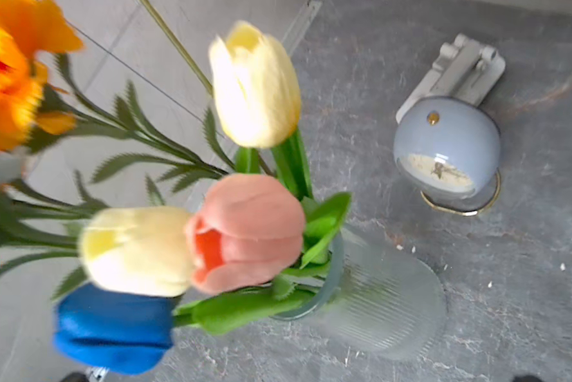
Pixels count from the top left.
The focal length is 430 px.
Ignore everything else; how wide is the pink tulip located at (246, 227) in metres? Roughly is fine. Around 0.04m across.
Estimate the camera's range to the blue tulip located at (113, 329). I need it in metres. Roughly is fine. 0.16m from the camera.
